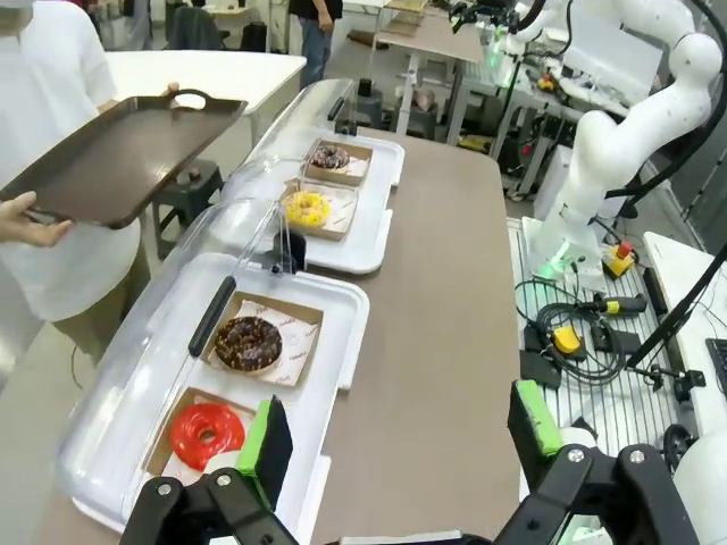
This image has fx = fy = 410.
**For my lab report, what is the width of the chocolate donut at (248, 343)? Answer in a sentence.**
The span of the chocolate donut at (248, 343) from edge to edge is 91mm.

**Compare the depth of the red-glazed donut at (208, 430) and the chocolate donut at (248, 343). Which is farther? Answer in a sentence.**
From the camera's viewpoint, the farther of the red-glazed donut at (208, 430) and the chocolate donut at (248, 343) is the chocolate donut.

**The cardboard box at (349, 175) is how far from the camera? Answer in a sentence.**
Along the camera's viewing axis, the cardboard box at (349, 175) is 842mm out.

